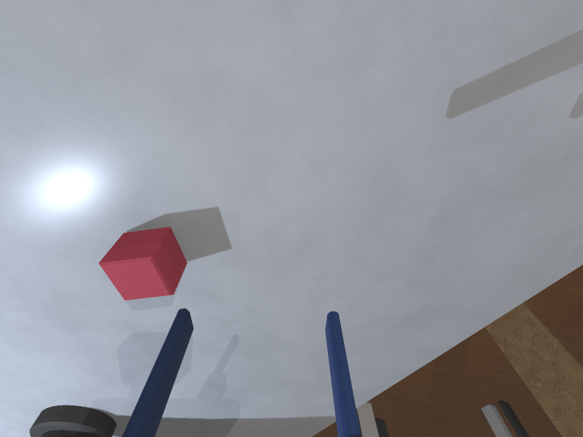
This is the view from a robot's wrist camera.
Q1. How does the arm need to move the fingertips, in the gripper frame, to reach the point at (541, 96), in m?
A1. right by 0.151; up by 0.066; forward by 0.096

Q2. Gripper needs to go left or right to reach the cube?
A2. left

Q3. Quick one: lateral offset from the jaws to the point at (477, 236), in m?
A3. right by 0.151

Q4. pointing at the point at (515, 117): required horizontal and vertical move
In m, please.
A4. right by 0.141; up by 0.054

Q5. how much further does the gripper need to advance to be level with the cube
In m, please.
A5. 0.060

